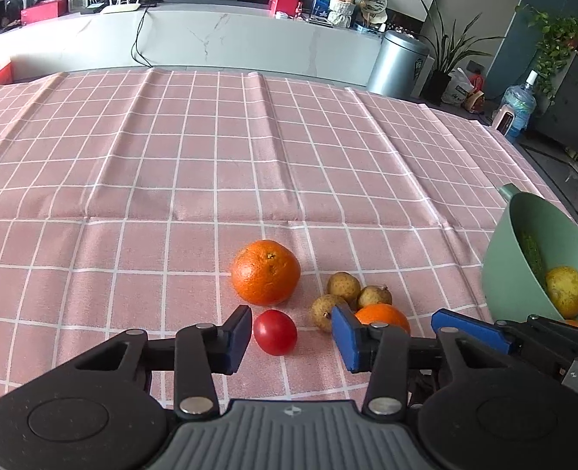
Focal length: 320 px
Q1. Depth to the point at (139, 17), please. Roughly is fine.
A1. about 116 centimeters

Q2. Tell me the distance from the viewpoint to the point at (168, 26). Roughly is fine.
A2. about 125 centimeters

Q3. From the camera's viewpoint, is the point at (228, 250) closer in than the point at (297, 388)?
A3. no

